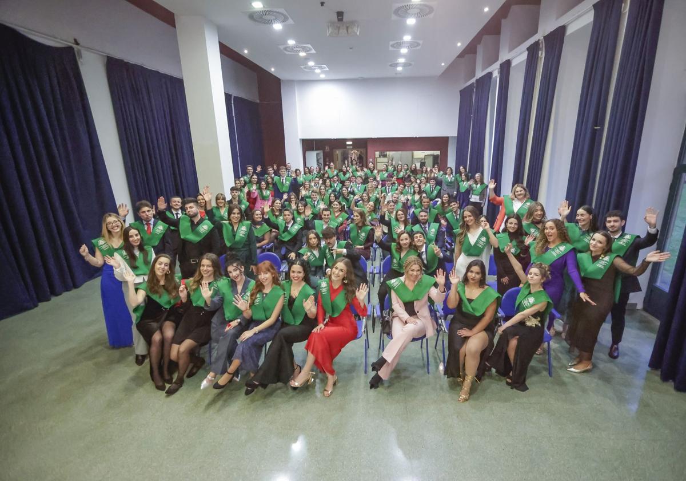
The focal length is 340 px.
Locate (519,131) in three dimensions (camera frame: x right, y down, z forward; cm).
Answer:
(364, -223, 698)

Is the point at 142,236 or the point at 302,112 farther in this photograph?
the point at 302,112

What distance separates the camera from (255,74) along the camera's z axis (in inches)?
544

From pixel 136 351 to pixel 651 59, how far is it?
6.41m

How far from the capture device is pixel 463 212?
4.08 meters

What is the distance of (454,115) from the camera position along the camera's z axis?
45.2 feet

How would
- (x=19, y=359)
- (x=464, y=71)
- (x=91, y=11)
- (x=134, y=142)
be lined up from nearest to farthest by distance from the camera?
(x=19, y=359) → (x=91, y=11) → (x=134, y=142) → (x=464, y=71)

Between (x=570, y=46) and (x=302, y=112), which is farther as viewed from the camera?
(x=302, y=112)

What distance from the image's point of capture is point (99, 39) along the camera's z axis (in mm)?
6246

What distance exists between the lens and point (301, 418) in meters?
2.88

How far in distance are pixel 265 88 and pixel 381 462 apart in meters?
14.6

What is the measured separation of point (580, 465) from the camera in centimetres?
236

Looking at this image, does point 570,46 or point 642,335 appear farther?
point 570,46

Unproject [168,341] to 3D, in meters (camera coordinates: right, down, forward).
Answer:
(-1.69, 0.98, 3.29)

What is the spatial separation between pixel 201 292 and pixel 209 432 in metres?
1.21

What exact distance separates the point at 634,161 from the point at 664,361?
2.19 m

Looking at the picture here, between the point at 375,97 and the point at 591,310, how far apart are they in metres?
12.5

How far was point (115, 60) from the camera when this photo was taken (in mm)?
6555

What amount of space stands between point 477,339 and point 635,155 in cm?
296

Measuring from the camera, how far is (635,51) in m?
3.85

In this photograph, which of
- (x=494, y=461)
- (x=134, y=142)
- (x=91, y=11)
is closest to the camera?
(x=494, y=461)

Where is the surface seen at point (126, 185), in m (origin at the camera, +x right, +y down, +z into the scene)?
(-4.52, -1.15, 7.05)

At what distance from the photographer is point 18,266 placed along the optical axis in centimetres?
493
